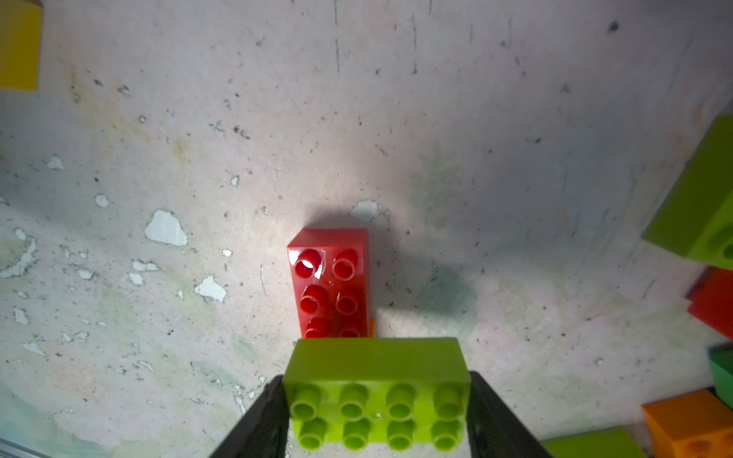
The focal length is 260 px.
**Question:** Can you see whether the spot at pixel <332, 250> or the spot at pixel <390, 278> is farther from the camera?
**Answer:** The spot at pixel <390, 278>

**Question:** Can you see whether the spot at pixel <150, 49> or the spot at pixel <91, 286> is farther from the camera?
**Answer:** The spot at pixel <91, 286>

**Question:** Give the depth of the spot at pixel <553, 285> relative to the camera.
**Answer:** Approx. 4.9 inches

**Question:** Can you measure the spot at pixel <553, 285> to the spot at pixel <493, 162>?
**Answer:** Approx. 2.6 inches

